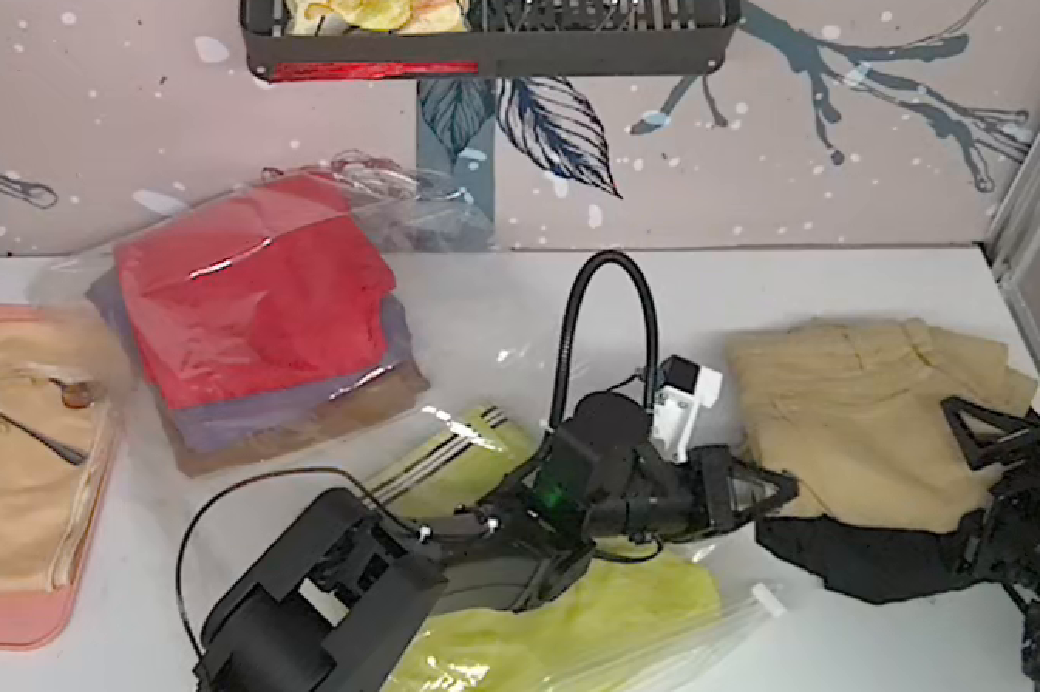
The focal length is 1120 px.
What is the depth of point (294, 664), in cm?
62.6
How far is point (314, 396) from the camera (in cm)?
102.8
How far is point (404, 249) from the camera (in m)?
1.272
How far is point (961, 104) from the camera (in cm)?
116.7
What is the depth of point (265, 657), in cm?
63.5
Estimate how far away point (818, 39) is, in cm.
111.0
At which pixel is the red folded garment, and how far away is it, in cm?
(269, 286), 107.6 cm
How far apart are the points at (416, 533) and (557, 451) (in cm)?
18.0
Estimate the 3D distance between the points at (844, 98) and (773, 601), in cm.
54.7
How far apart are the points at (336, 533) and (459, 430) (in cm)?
38.8
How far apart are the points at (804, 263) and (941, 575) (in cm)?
41.3
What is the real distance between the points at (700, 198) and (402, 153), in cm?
33.2
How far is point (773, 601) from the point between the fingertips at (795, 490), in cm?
9.2
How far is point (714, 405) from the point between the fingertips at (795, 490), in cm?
9.5
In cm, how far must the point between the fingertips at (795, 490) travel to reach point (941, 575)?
14.8
